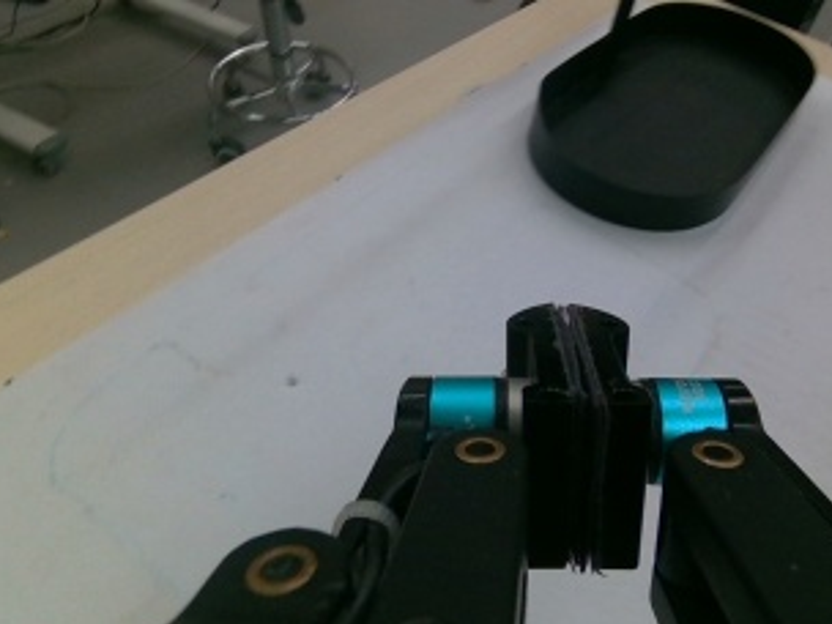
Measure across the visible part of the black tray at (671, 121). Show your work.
Real span ≈ 15.4 cm
Edge pixels: (583, 52), (751, 170)
Apparent span = sqrt((751 - 583)^2 + (170 - 52)^2) = 205 px
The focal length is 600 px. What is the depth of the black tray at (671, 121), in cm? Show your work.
Distance from the camera = focal length * real span / apparent span = 600 * 15.4 / 205 = 45.1 cm
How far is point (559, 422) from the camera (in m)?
0.07
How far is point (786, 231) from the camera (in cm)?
39.1
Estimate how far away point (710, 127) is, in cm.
45.7
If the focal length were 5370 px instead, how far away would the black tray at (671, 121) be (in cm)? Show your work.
Distance from the camera = focal length * real span / apparent span = 5370 * 15.4 / 205 = 403.4 cm
